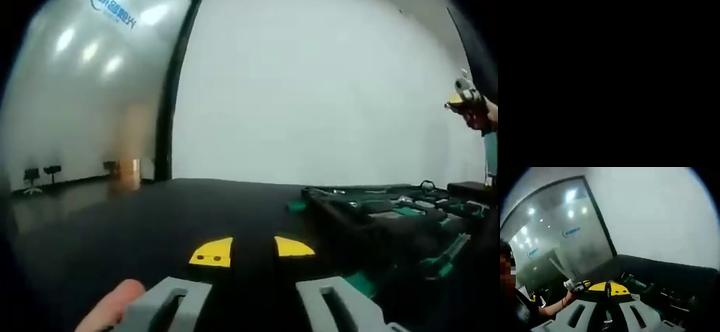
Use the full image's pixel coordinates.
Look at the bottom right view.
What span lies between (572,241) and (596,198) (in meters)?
0.685

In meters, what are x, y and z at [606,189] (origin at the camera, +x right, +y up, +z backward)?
(-0.034, 0.661, -0.600)

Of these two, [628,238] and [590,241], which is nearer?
[628,238]

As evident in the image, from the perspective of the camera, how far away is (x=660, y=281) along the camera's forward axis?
28.8cm

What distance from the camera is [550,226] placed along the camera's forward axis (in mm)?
657

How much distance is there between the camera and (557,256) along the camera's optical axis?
732 mm

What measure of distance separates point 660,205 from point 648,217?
136mm

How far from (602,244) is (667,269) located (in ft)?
2.729

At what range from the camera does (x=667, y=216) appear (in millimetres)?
299

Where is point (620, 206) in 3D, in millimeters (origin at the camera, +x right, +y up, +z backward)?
(103, 402, -588)

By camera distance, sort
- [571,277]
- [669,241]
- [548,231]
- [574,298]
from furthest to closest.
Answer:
1. [571,277]
2. [548,231]
3. [574,298]
4. [669,241]

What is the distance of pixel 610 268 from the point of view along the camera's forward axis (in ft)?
2.300

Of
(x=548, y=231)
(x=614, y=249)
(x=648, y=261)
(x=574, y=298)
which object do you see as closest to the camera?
(x=574, y=298)

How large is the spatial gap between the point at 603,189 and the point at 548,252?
3.331ft

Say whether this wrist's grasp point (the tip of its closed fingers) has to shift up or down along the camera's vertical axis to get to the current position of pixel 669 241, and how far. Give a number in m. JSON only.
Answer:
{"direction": "up", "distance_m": 0.106}

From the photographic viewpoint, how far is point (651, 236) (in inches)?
18.65

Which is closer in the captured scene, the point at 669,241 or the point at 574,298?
the point at 669,241

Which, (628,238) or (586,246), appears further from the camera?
(586,246)

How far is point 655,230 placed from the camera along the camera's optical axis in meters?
0.425

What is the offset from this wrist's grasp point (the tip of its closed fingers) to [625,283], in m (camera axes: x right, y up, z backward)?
(0.084, -0.150, -0.266)

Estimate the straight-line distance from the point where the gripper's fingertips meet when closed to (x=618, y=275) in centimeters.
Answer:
39.3

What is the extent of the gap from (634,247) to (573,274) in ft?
2.693

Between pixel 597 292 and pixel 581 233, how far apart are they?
2.927 ft

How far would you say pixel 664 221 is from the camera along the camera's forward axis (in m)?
0.338

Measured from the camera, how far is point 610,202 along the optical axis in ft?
2.176

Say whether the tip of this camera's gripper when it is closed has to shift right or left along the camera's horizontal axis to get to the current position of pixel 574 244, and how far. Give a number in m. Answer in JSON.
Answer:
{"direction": "left", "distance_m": 0.449}

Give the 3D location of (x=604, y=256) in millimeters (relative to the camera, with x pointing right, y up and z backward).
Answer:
(-72, -101, -1023)
